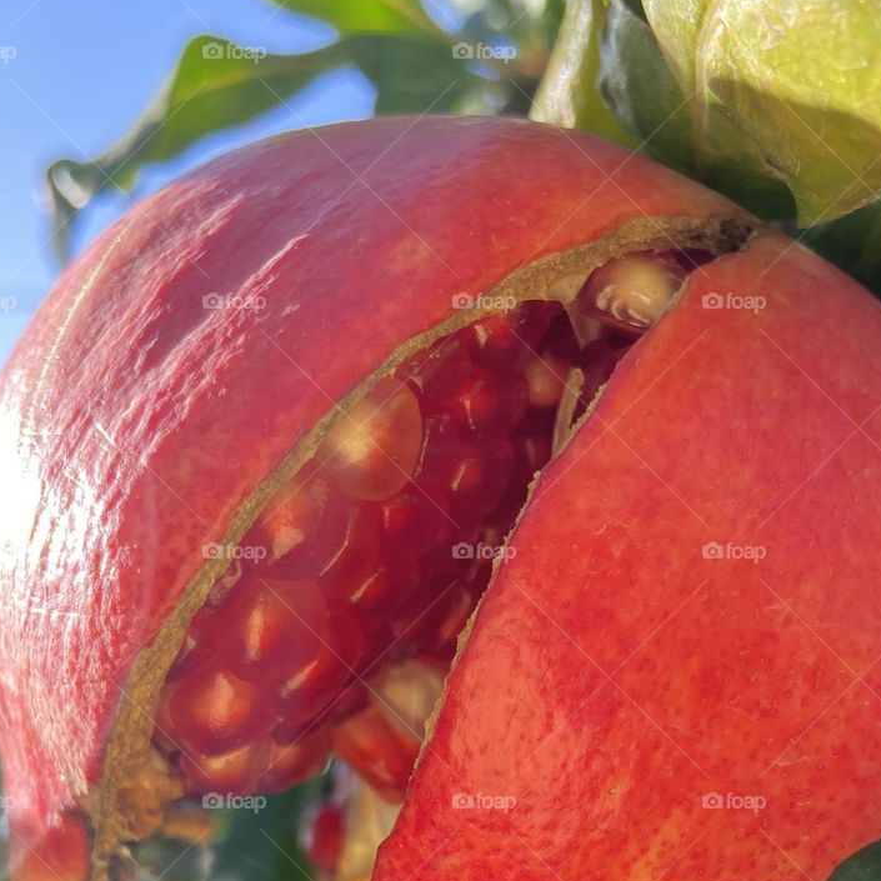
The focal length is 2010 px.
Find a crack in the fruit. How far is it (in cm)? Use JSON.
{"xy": [532, 286], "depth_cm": 12.7}
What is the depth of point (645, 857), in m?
0.12
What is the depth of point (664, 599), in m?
0.12
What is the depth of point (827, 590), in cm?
12.1
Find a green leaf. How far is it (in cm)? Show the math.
Position in the image: (249, 95)
Endpoints: (48, 169), (447, 41)
Size in pixels = √((447 − 48)² + (169 − 41)²) = 419 px
True size ≈ 4.0 cm
Depth = focal length × true size ÷ size in pixels = 2010 × 4.0 ÷ 419 = 19.2 cm
